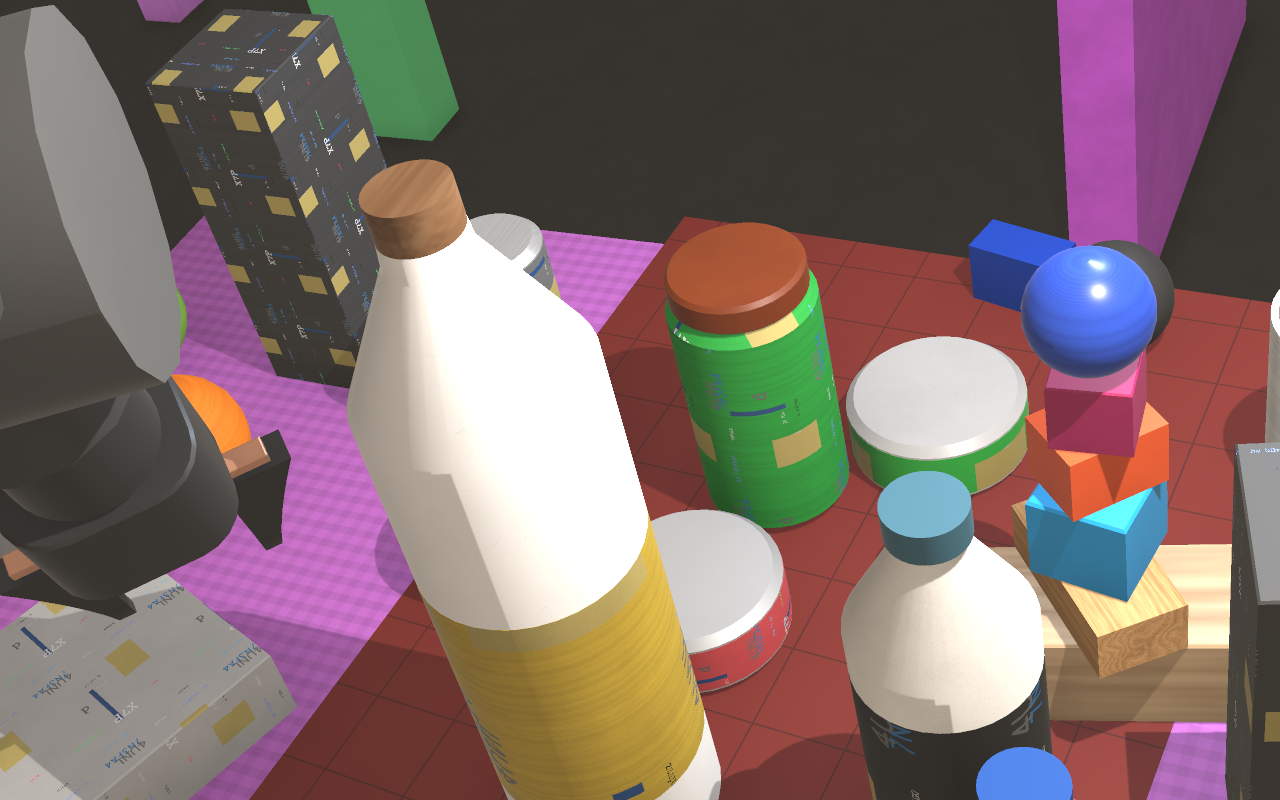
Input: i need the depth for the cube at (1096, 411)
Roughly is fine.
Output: 0.61 m.
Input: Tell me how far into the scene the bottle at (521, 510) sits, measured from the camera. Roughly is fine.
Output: 0.57 m.
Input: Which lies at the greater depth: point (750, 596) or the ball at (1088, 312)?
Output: Point (750, 596).
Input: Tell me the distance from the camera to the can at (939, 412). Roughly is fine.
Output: 0.82 m.
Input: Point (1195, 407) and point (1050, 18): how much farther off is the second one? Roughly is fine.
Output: 1.78 m.
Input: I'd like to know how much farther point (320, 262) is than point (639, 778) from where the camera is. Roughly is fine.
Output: 0.24 m.
